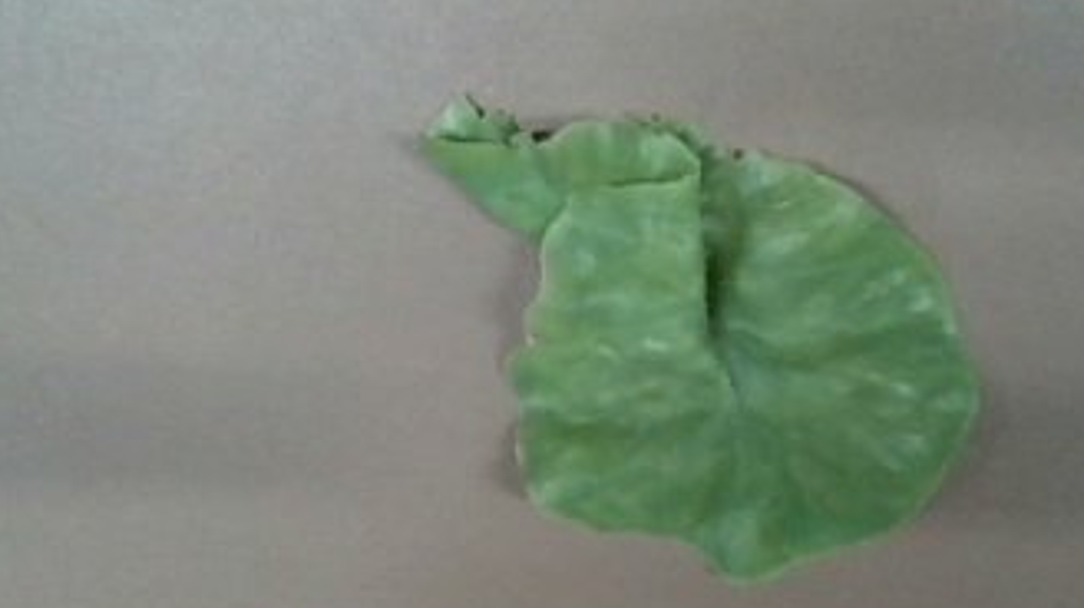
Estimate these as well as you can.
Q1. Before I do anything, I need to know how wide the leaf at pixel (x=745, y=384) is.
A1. Approximately 10.3 cm.

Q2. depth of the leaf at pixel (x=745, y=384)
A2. Approximately 31.0 cm.

